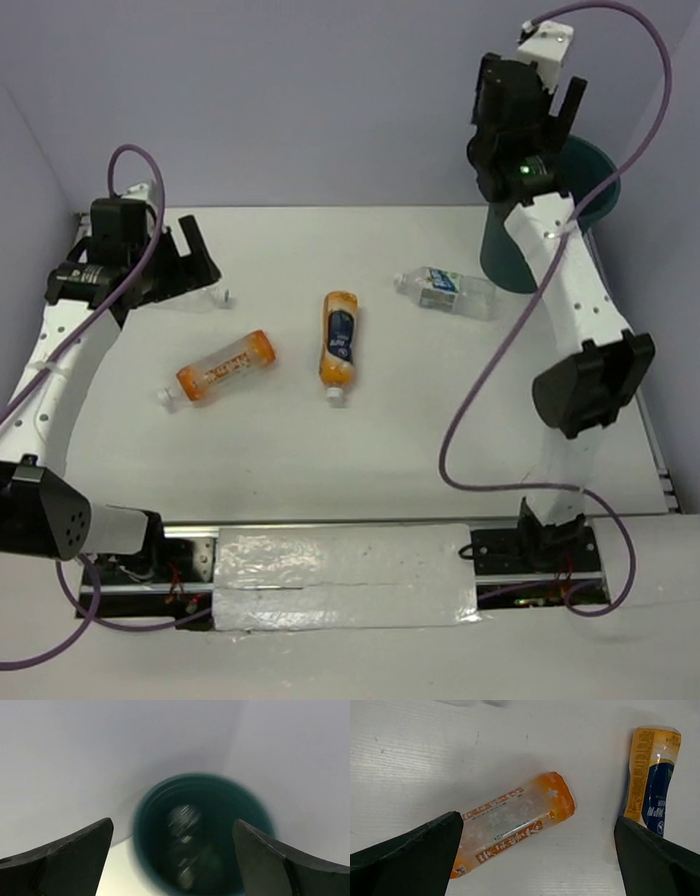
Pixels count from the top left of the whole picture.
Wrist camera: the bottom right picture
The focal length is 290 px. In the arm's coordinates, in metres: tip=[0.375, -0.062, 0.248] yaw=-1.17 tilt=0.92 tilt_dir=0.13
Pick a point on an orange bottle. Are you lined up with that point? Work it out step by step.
Orange bottle: at (513, 820)
Going straight down, the gripper lands at: (484, 797)
Error right in the picture ≈ 0.024 m
Error up in the picture ≈ -0.023 m
Picture right, in the arm's axes = (cos(yaw), sin(yaw)) = (cos(-1.17), sin(-1.17)) = (0.390, -0.921)
Picture up, in the arm's axes = (-sin(yaw), cos(yaw)) = (0.921, 0.390)
Move = error right × picture right + error up × picture up = 0.024 × (0.390, -0.921) + (-0.023) × (0.921, 0.390) = (-0.012, -0.031) m
Goal = tip + move = (0.375, -0.062) + (-0.012, -0.031) = (0.363, -0.093) m
Distance to move = √((-0.012)² + (-0.031)²) = 0.033 m
Lined up (within 0.02 m)? 0.033 ≥ 0.02, so no
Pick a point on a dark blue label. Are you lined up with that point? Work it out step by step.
Dark blue label: at (651, 784)
Going straight down, the gripper lands at: (484, 797)
Error right in the picture ≈ 0.210 m
Error up in the picture ≈ 0.019 m
Picture right, in the arm's axes = (cos(yaw), sin(yaw)) = (cos(-1.17), sin(-1.17)) = (0.390, -0.921)
Picture up, in the arm's axes = (-sin(yaw), cos(yaw)) = (0.921, 0.390)
Move = error right × picture right + error up × picture up = 0.210 × (0.390, -0.921) + 0.019 × (0.921, 0.390) = (0.099, -0.186) m
Goal = tip + move = (0.375, -0.062) + (0.099, -0.186) = (0.474, -0.248) m
Distance to move = √(0.099² + (-0.186)²) = 0.211 m
Lined up (within 0.02 m)? 0.211 ≥ 0.02, so no
